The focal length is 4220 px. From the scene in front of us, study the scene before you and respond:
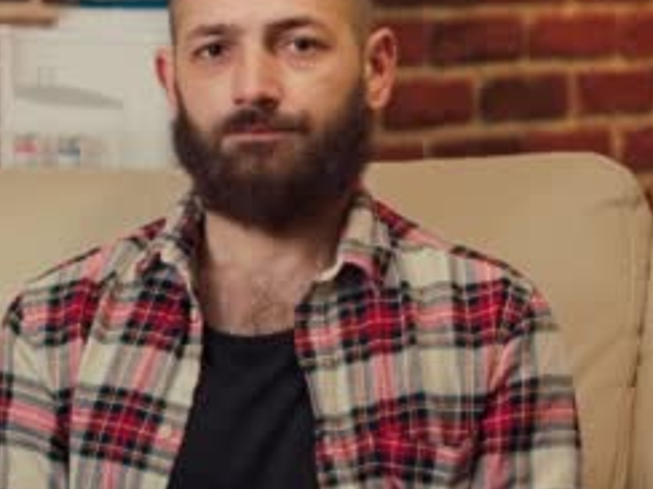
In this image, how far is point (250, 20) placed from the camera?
3.80 m

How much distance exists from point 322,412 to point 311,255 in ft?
0.81

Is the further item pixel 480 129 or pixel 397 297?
pixel 480 129

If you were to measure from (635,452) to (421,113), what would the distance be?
2178 millimetres

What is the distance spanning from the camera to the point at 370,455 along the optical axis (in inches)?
140

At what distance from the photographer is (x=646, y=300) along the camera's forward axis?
13.0 feet

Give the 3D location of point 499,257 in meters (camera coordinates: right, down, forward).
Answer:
(0.16, 0.01, 3.94)

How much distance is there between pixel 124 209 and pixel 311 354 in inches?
19.8

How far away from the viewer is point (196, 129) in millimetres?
3825

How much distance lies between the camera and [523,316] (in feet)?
12.0

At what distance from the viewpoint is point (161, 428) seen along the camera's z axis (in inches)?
143

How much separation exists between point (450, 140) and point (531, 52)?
0.35m

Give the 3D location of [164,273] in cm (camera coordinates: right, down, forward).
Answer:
(-14, 3, 375)

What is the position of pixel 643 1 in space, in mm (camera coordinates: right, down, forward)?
(509, -391, 6785)

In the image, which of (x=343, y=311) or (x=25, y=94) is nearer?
(x=343, y=311)

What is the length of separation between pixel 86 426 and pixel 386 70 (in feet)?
1.61

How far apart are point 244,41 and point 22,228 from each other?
39cm

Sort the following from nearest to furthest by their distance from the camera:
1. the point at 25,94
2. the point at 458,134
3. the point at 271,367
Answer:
the point at 271,367
the point at 25,94
the point at 458,134

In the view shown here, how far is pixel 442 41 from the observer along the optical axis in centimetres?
614

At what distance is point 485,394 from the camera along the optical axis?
3628 mm

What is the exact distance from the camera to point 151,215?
13.3 ft

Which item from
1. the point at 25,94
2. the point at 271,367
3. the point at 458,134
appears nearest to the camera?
the point at 271,367

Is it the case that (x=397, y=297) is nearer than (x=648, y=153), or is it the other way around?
(x=397, y=297)
